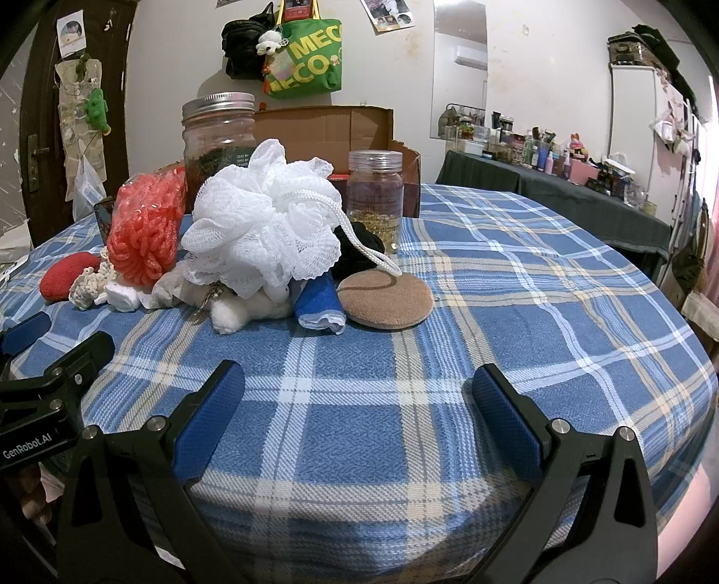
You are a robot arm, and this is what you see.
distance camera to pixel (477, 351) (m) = 0.124
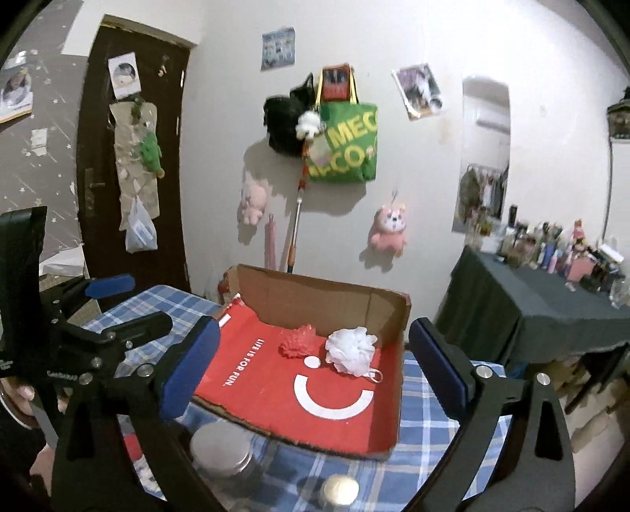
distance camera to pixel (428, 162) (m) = 1.055
